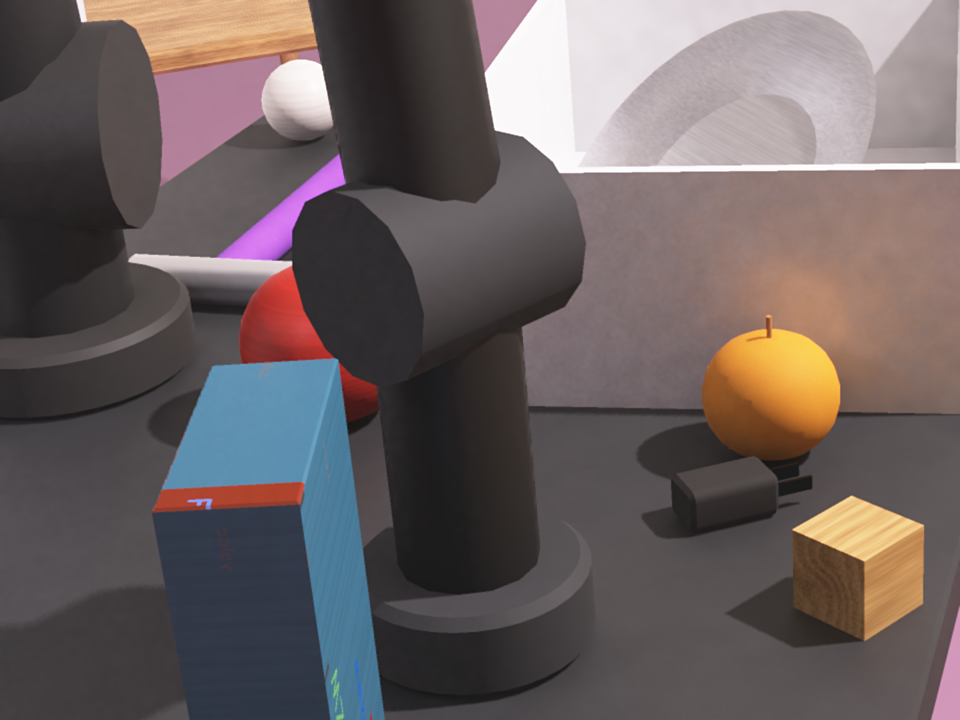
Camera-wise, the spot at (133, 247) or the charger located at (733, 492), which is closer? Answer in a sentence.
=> In this photo, of the spot at (133, 247) and the charger located at (733, 492), the one closer to the camera is the charger located at (733, 492).
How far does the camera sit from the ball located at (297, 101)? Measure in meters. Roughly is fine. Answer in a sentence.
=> The ball located at (297, 101) sits 1.29 m from the camera.
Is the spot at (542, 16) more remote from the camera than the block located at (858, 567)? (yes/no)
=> Yes
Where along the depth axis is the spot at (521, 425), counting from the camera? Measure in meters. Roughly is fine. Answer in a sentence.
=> The z-distance from the camera to the spot at (521, 425) is 0.68 m.
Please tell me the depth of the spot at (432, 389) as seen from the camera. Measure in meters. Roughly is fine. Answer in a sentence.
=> The z-distance from the camera to the spot at (432, 389) is 0.65 m.
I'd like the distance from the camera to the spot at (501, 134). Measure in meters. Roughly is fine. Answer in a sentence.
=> The spot at (501, 134) is at a depth of 0.67 m.
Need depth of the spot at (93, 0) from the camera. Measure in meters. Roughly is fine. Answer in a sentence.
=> The picture puts the spot at (93, 0) at a depth of 2.60 m.
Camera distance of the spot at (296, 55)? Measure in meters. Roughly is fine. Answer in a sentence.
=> Looking through the camera, the spot at (296, 55) is about 2.76 m away.
